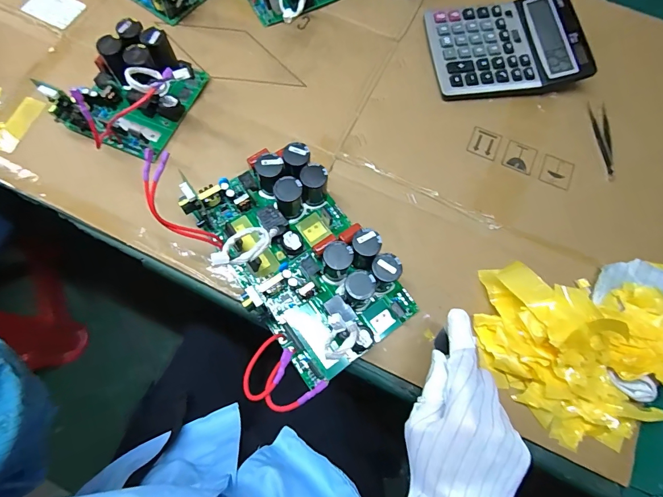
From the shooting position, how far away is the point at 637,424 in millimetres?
370

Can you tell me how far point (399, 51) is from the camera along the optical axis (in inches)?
20.11

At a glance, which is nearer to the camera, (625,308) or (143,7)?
(625,308)

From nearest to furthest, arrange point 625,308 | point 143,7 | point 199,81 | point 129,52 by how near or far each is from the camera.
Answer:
point 625,308 < point 129,52 < point 199,81 < point 143,7

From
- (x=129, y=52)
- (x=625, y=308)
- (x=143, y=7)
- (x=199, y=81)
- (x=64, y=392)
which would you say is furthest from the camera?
(x=64, y=392)

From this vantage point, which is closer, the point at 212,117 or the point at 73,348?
the point at 212,117

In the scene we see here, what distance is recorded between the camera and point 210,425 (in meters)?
0.48

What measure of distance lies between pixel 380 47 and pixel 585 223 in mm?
346

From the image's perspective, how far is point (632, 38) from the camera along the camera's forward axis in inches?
20.85

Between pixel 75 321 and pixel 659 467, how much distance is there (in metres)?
1.28

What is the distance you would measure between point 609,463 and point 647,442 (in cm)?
5.6

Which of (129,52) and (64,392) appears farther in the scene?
(64,392)

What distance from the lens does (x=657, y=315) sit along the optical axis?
0.36 m

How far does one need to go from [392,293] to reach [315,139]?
0.21m

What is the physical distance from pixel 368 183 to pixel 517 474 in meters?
0.31

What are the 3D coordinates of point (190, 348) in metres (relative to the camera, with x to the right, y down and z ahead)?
(-0.218, 0.155, 0.576)

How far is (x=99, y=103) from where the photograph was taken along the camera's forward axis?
1.457ft

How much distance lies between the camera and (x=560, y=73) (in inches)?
18.62

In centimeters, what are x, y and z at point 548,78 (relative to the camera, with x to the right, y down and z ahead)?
(27.6, -21.7, 47.5)

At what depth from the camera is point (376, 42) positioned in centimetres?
51.8

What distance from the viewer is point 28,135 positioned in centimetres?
44.3

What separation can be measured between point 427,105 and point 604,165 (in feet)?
0.75

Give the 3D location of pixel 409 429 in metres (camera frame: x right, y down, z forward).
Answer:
(0.061, 0.141, 0.292)
